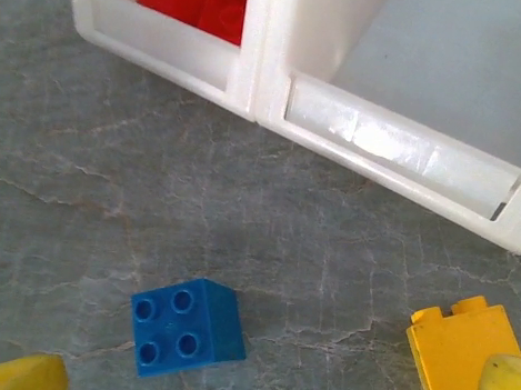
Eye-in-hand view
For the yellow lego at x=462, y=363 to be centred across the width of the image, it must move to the left.
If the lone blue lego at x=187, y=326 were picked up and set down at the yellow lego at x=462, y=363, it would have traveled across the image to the right.
